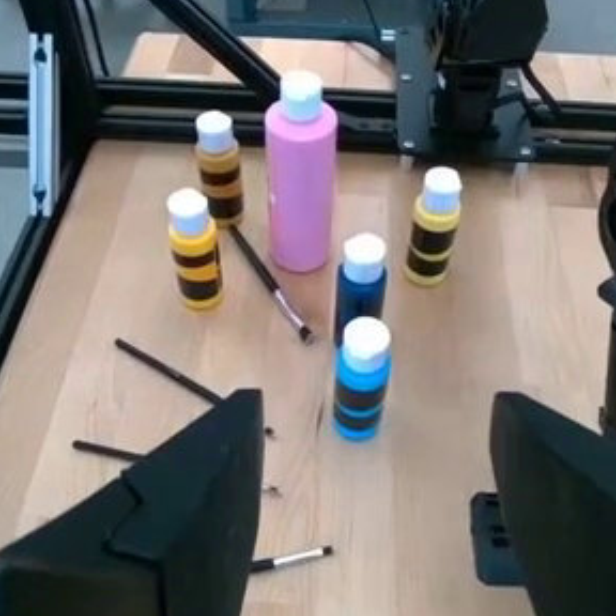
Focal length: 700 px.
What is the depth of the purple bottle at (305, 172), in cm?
49.8
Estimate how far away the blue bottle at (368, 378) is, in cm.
42.5
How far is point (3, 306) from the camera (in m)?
0.53
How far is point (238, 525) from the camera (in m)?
0.09
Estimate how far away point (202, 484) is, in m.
0.07
